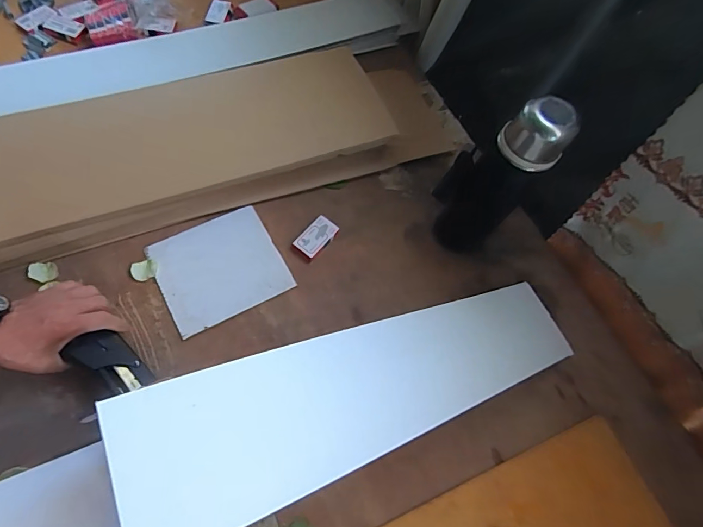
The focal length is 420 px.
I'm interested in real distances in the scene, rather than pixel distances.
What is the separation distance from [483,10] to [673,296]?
52.3cm

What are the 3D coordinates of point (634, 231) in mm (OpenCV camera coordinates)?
(368, -43, 597)

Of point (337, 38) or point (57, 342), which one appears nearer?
point (57, 342)

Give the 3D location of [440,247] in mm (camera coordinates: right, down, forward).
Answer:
(134, -25, 667)

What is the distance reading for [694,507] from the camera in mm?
591

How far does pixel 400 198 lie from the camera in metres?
0.705

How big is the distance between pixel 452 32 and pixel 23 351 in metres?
0.828

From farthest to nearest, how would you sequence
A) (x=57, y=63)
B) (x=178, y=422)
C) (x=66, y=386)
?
(x=57, y=63), (x=66, y=386), (x=178, y=422)

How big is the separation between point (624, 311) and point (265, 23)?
0.768 meters

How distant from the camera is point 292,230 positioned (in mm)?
638

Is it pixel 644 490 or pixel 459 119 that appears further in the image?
pixel 459 119

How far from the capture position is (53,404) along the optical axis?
473 mm

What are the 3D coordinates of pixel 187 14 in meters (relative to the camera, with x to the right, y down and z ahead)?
(-0.312, -0.474, 0.771)

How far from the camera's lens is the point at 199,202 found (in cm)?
58.4

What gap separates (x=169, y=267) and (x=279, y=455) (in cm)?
34.4

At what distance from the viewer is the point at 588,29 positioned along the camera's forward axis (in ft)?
1.872

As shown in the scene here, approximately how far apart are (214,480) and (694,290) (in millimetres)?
597

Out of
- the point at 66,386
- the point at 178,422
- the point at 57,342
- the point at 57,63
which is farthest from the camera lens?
the point at 57,63

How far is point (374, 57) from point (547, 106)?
18.51 inches

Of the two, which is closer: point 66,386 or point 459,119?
point 66,386

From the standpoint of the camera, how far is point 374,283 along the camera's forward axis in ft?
2.057

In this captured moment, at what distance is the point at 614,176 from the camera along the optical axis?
1.927 ft

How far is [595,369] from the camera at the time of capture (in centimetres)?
63.9
